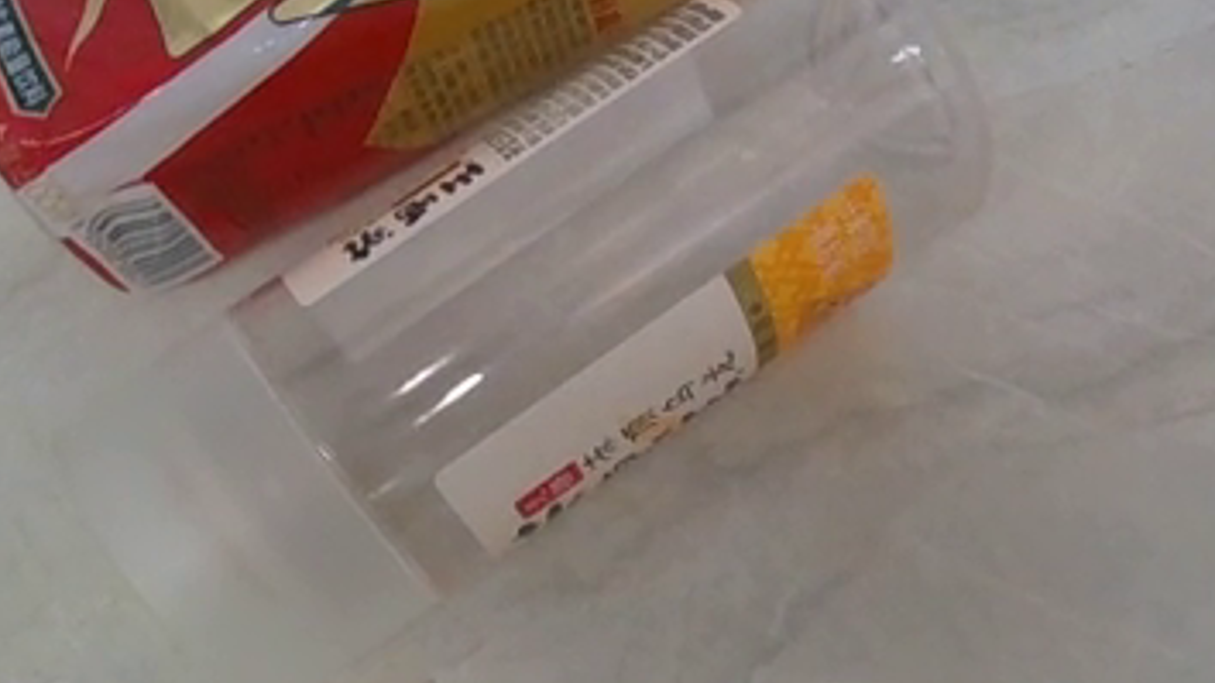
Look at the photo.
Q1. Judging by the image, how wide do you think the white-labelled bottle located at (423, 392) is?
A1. Looks like 5.5 cm.

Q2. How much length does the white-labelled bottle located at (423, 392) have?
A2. About 15.2 cm, I think.

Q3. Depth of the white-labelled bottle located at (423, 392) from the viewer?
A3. It's 20.1 cm away.

